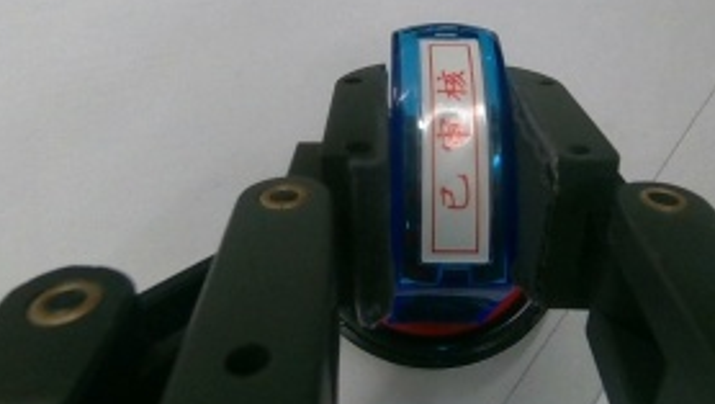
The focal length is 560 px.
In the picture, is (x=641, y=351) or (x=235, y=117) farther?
(x=235, y=117)

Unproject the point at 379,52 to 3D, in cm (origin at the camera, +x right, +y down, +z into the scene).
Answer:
(0.7, -4.6, 17.0)

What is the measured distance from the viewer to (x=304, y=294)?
0.063 meters

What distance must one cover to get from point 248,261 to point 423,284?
0.044m

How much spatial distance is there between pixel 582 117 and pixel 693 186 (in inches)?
3.12

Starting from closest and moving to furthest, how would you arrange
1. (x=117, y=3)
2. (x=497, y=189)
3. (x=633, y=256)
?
(x=633, y=256), (x=497, y=189), (x=117, y=3)

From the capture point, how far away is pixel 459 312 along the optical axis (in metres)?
0.113

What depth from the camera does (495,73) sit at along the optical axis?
0.341 ft

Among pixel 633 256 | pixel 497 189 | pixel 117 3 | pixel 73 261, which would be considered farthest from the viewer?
pixel 117 3

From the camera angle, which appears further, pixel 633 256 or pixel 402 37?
pixel 402 37

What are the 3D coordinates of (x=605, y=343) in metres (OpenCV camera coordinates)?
(0.037, 0.021, 0.081)

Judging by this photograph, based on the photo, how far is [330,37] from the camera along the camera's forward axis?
6.80 inches

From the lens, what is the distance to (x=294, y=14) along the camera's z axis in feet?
0.579

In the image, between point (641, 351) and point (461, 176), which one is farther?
point (461, 176)

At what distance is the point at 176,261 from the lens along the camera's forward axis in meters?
0.152

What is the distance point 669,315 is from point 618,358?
19 millimetres

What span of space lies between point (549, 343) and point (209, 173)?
0.333ft

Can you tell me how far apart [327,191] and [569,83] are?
11.1 cm

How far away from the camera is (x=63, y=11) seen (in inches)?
7.14

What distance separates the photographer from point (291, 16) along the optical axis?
176 mm

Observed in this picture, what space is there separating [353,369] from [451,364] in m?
0.024

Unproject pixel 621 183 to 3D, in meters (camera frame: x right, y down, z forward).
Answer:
(0.041, -0.003, 0.083)

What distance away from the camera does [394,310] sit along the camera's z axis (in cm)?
11.2
